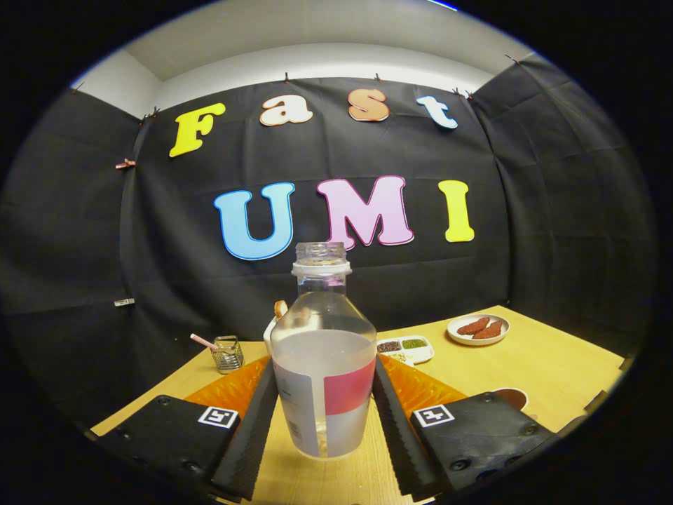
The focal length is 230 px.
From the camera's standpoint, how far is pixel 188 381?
43.2 cm

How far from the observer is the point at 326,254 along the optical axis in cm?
11.8

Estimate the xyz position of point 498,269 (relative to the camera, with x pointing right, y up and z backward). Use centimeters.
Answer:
(80.6, -8.7, -93.6)

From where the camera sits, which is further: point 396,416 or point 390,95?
point 390,95

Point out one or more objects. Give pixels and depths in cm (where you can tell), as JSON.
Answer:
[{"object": "plate", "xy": [478, 329], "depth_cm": 57.2}, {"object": "small ribbed glass jar", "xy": [227, 354]}, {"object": "divided tray", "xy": [411, 347], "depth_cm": 56.6}, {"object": "wooden desk", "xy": [547, 365]}]

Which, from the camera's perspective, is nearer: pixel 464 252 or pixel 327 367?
pixel 327 367

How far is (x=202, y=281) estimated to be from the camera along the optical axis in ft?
2.418

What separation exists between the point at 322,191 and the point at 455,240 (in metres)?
0.593

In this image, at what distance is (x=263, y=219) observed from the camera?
0.778 meters

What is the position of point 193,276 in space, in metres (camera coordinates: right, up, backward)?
(-0.529, -0.098, -0.732)

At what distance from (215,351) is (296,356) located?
533 millimetres

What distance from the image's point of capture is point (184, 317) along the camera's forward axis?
0.723m

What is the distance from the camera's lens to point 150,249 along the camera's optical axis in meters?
0.707

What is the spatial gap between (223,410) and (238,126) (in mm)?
1058

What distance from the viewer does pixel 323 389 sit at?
96mm

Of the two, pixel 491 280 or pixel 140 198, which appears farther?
pixel 491 280

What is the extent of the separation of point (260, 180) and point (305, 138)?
26.9 centimetres

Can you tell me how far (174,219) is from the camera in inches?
28.50
